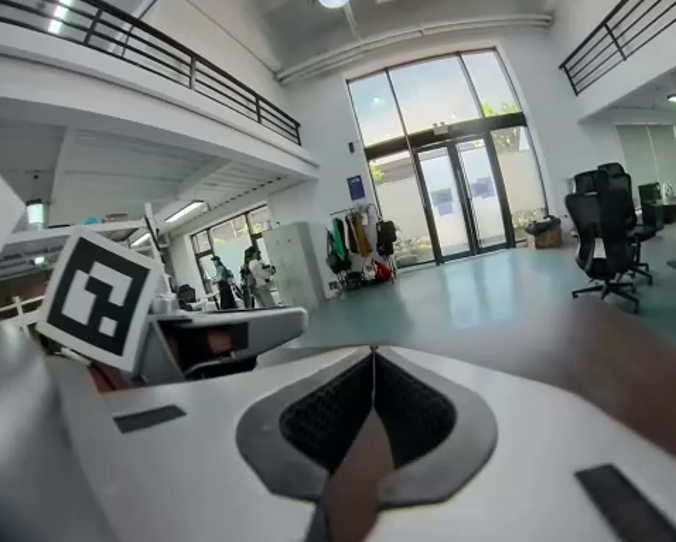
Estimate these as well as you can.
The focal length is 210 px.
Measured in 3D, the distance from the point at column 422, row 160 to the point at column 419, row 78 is 1.88m.
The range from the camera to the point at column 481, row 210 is 3.52m.
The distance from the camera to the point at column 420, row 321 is 2.26m.
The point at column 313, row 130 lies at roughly 3.95m from the camera.
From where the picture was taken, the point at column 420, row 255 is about 4.16m away.
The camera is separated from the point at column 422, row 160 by 3.66m.
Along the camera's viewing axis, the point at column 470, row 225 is 3.66m out.
